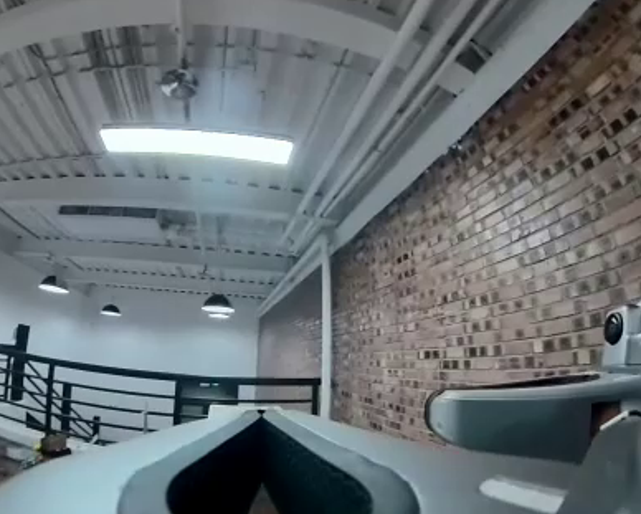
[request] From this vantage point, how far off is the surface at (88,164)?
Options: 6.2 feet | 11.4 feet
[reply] 6.2 feet
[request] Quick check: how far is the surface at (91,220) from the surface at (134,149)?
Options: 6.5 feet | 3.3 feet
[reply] 6.5 feet
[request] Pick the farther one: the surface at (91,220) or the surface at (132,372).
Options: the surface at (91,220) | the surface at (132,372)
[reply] the surface at (91,220)
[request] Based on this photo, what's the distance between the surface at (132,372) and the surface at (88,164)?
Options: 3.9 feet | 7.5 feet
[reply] 7.5 feet
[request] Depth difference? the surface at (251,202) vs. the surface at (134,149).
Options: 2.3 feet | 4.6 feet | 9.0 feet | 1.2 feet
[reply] 4.6 feet
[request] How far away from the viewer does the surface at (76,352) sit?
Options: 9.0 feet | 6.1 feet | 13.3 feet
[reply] 13.3 feet
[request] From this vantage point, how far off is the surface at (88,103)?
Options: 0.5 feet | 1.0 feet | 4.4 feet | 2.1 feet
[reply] 4.4 feet
